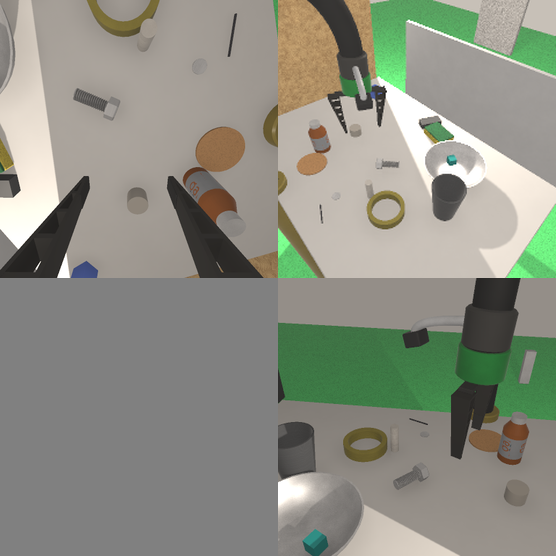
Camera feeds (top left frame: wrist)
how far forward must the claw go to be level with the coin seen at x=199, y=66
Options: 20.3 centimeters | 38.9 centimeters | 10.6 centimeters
10.6 centimeters

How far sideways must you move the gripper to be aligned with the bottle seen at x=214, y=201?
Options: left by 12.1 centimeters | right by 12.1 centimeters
right by 12.1 centimeters

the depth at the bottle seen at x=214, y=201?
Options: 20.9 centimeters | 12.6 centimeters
20.9 centimeters

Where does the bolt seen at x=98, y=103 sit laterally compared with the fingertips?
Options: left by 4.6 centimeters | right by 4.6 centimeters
left by 4.6 centimeters

